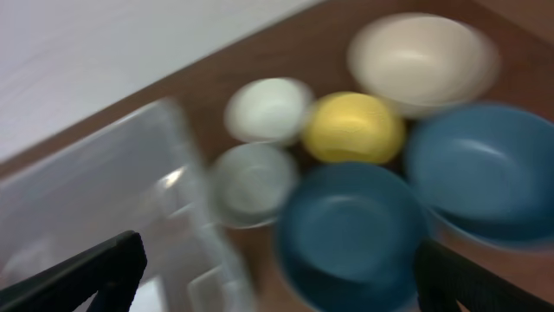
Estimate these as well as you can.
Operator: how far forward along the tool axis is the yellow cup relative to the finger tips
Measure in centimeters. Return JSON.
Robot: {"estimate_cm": 32.3}
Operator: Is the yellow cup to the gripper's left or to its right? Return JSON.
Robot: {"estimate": "right"}
